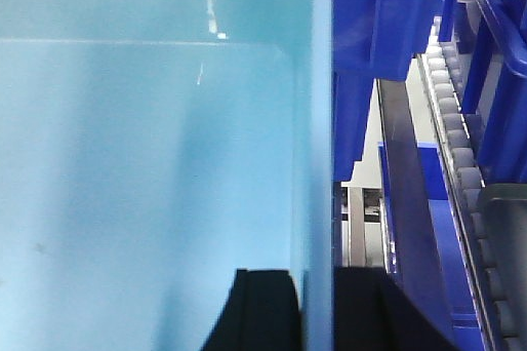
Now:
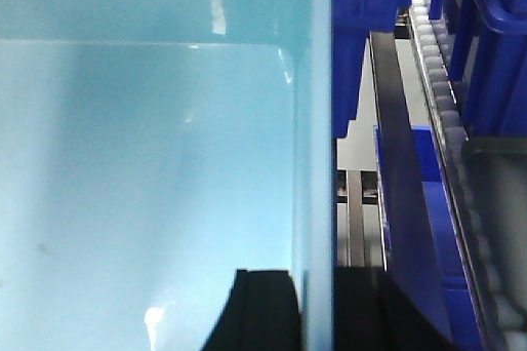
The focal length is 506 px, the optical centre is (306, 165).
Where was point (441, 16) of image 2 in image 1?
[451, 38]
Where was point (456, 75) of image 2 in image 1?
[470, 107]
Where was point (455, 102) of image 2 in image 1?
[469, 137]
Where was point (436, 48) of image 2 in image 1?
[446, 74]
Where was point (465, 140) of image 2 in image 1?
[481, 184]
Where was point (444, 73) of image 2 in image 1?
[455, 103]
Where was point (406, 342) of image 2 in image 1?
on the gripper
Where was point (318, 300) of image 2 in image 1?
moved
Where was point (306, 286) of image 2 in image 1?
on the gripper
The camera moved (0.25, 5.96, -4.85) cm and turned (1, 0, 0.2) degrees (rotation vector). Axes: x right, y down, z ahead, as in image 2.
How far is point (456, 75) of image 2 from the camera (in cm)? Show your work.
Same point in image 1: (470, 107)
Lens distortion: small
Corrected for the turn = (470, 107) rotated by (-1, 0, -0.2) degrees = (470, 115)
Disparity in y = 115 - 75 = 40 px
Pixels from centre = 115 - 165 = -50 px
Depth = (focal length * move down - pixels from centre * move ahead) / disparity = (506 * 5.96 - (-50) * (-4.85)) / 40 = (3015.76 - 242.5) / 40 = 2773.26 / 40 = 69.3 cm
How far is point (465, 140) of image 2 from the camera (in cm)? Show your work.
Same point in image 1: (481, 184)
Lens distortion: small
Corrected for the turn = (481, 184) rotated by (-1, 0, -0.2) degrees = (481, 192)
Disparity in y = 192 - 140 = 52 px
Pixels from centre = 192 - 165 = 27 px
Depth = (focal length * move down - pixels from centre * move ahead) / disparity = (506 * 5.96 - 27 * (-4.85)) / 52 = (3015.76 - (-130.95)) / 52 = 3146.71 / 52 = 60.5 cm
